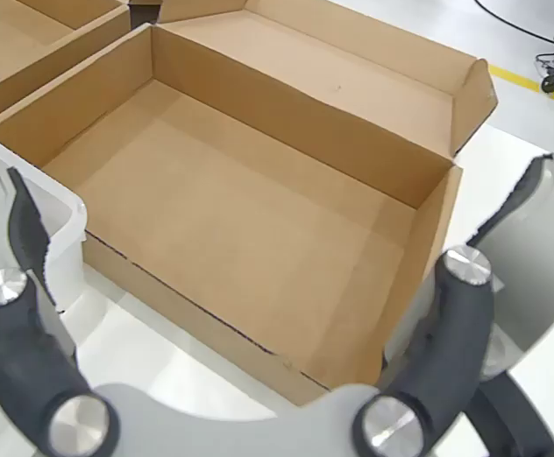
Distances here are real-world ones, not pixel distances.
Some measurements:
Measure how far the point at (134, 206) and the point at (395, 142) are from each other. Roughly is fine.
about 231 millimetres
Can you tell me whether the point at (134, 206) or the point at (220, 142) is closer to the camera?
the point at (134, 206)
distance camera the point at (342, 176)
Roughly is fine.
about 408 millimetres
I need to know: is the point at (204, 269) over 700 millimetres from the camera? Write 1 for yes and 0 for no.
0
